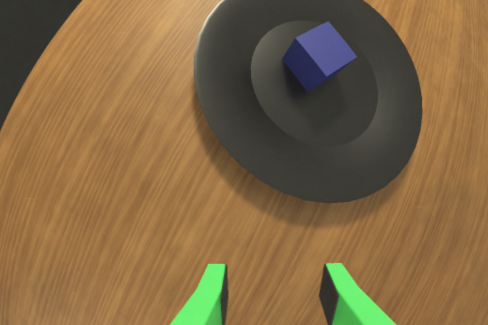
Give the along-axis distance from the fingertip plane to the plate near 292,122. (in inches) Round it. Approximately 5 inches
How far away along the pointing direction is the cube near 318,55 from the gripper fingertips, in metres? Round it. Approximately 0.11 metres
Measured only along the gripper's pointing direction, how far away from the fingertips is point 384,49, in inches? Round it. Approximately 6 inches
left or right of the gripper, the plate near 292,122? Right
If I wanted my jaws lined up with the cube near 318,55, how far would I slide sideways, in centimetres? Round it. Right 4 centimetres
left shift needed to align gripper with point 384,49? No
